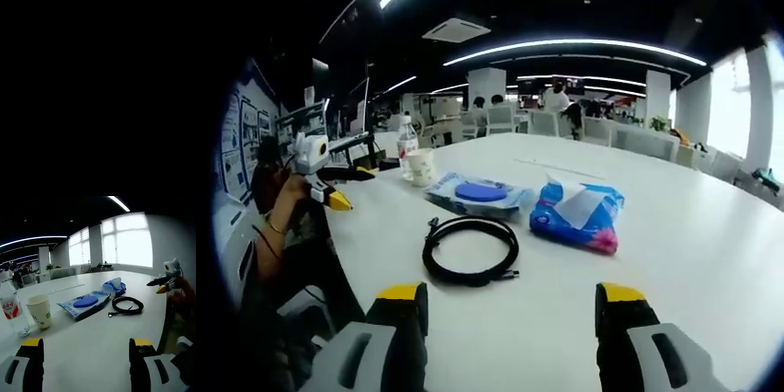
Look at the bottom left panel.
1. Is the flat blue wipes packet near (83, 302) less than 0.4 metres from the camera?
yes
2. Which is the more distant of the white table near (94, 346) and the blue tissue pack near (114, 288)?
Looks like the blue tissue pack.
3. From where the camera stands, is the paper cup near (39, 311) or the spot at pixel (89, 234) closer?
The closer one is the paper cup near (39, 311).
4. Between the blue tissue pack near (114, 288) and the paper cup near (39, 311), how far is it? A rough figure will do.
About 0.4 metres apart.
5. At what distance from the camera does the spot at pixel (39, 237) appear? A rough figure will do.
Somewhere near 2.6 metres.
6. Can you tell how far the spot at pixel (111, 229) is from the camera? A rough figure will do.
The depth is 2.2 metres.
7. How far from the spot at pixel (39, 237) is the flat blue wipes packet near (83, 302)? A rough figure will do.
4.4 metres or so.
